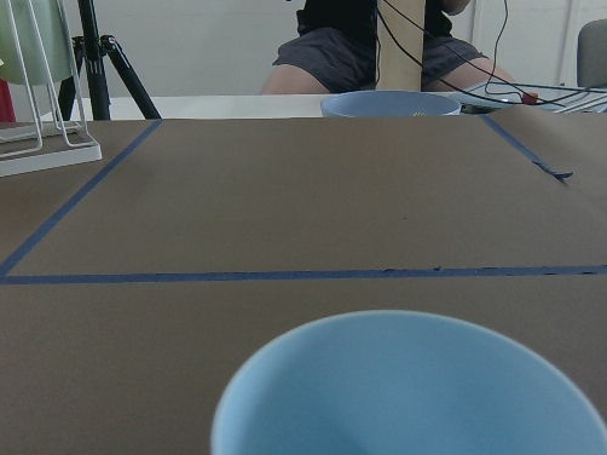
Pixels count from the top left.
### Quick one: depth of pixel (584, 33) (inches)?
67.1 inches.

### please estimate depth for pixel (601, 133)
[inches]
23.8 inches.

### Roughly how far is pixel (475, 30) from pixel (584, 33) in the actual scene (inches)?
31.9 inches.

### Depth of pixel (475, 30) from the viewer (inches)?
96.8 inches.

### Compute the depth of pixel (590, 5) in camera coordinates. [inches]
94.8 inches.

